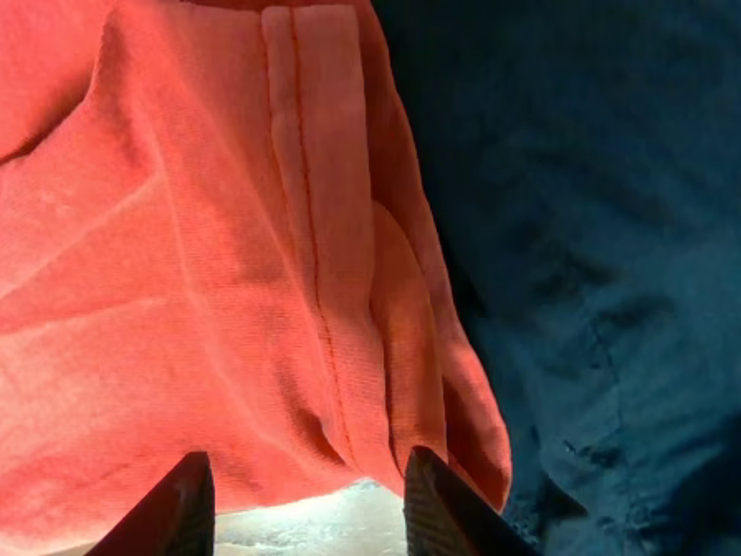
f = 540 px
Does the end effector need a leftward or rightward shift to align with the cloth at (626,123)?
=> I'd say right.
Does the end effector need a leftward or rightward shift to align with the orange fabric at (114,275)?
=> I'd say left.
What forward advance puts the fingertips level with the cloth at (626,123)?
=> 1.7 in.
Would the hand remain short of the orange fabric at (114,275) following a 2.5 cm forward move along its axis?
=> Yes
